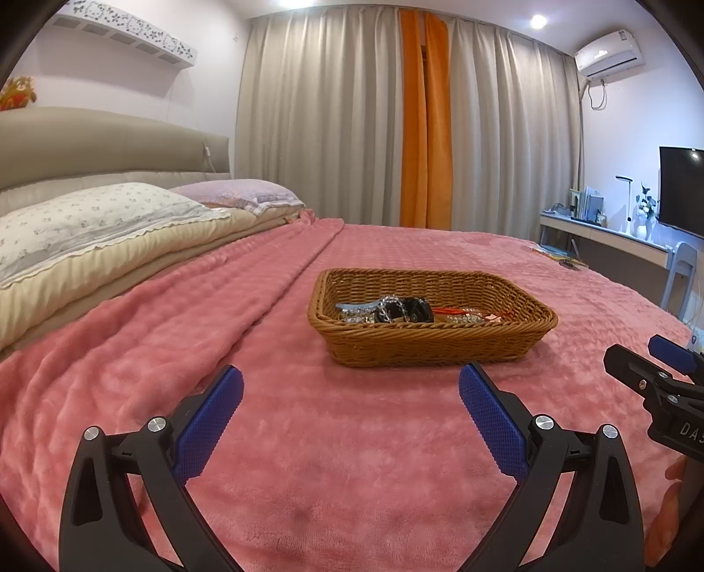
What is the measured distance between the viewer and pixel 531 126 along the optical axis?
1.641 m

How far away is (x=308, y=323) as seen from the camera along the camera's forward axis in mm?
358

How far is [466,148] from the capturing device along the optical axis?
5.943ft

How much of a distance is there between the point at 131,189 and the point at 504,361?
29.32 inches

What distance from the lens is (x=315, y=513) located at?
120mm

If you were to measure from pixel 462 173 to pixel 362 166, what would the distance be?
805 mm

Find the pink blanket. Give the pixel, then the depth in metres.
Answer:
(307,440), 0.178 metres

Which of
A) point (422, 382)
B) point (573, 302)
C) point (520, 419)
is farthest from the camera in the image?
point (573, 302)

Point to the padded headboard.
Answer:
[101, 141]

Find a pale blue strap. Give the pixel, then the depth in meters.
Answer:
(357,307), 0.382 meters

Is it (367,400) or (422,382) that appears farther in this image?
(422,382)

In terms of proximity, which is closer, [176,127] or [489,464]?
[489,464]

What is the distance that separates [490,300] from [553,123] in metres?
2.529

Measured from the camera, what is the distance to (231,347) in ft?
0.918

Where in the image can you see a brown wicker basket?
(433,317)

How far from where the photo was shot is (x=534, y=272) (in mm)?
656

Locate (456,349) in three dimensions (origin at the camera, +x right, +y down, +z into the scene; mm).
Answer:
(106, 59, 256)

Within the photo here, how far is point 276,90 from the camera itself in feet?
5.696

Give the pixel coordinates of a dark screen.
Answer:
(682, 188)

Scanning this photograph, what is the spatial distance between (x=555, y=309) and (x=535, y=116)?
2334 millimetres

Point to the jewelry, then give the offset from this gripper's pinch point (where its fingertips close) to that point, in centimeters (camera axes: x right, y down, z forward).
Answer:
(398, 309), offset (5.2, -1.4, 16.7)

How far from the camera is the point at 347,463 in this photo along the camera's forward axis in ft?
0.524

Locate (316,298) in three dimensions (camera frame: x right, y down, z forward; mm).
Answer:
(-38, 8, 289)
